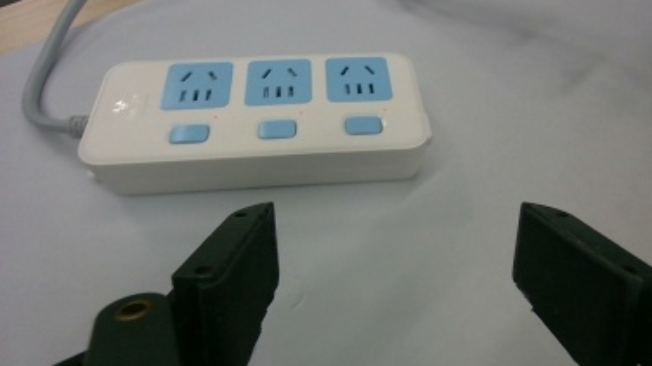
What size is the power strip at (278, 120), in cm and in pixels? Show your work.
Real span ≈ 16.8 cm
Edge pixels: (86, 130), (425, 114)
Apparent span = √((425 - 86)² + (130 - 114)²) = 339 px
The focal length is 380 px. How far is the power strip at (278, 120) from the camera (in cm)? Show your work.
Depth = focal length · real span / apparent span = 380 · 16.8 / 339 = 18.8 cm
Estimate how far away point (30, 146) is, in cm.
21.1
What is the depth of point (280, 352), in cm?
16.1
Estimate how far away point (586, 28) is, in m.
0.290
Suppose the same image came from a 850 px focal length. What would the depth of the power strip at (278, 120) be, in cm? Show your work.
Depth = focal length · real span / apparent span = 850 · 16.8 / 339 = 42.1 cm
